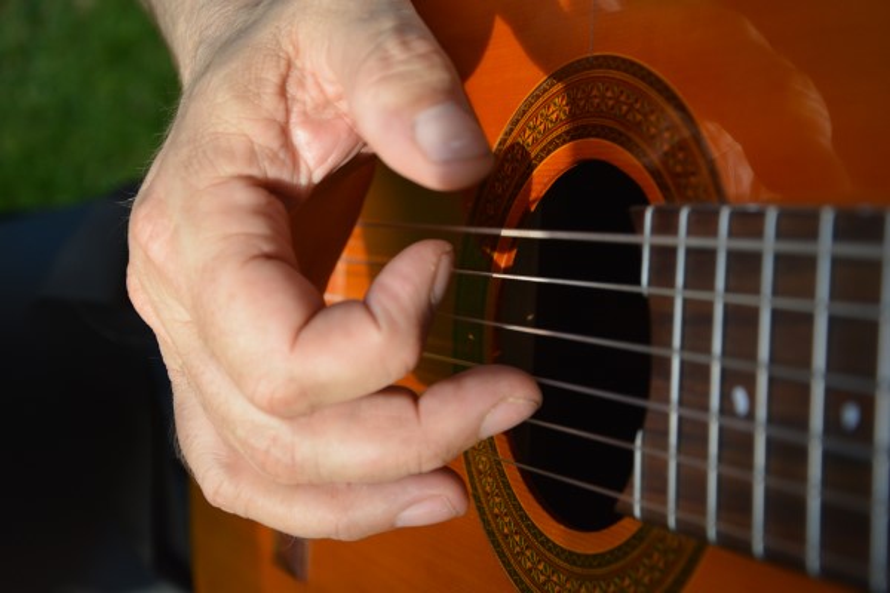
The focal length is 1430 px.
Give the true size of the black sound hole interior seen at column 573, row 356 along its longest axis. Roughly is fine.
~85mm
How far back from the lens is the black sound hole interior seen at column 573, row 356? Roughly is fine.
~337mm
